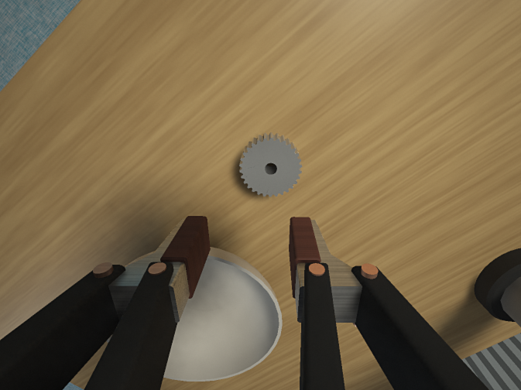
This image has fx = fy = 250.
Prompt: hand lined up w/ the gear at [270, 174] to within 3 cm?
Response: Yep

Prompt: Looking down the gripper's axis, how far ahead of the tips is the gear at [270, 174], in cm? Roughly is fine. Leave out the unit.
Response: 10

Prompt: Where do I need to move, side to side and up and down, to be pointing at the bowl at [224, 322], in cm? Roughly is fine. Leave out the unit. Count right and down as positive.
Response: (-5, +19)

